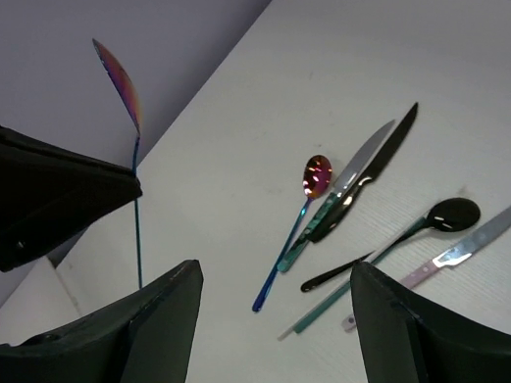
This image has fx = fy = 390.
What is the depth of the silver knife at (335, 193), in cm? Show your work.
Physical span ~ 22.6 cm
Edges: (279, 269), (388, 123)
Span in pixels = sqrt((388 - 279)**2 + (269 - 123)**2) = 182 px
Distance = focal length * physical span / span in pixels = 390 * 22.6 / 182 = 48.4 cm
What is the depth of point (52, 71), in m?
0.56
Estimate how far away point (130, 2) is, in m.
0.58
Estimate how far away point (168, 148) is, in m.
0.66
